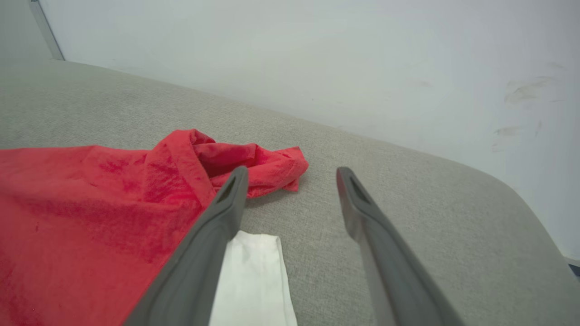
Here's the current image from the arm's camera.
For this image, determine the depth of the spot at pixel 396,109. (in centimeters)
52.2 cm
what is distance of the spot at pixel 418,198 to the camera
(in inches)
11.3 in
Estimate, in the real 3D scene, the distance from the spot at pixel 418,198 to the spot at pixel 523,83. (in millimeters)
374 mm
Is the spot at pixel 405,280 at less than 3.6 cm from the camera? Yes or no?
No
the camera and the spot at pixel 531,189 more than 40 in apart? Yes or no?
No
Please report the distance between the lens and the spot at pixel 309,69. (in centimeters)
53.4 cm
